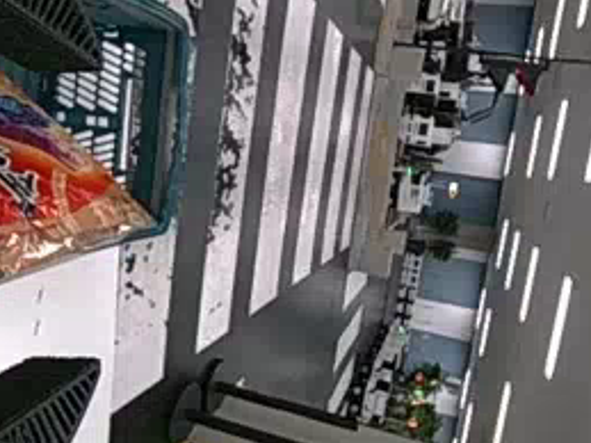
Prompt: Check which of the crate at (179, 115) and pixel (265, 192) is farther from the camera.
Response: pixel (265, 192)

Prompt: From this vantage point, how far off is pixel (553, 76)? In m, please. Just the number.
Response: 8.989

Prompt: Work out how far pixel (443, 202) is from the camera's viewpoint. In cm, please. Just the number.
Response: 1355.5

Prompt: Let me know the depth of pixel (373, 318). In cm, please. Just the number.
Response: 1056.5

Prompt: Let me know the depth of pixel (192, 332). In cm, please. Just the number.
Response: 260.9

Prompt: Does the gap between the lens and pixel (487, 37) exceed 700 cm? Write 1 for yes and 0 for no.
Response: 1

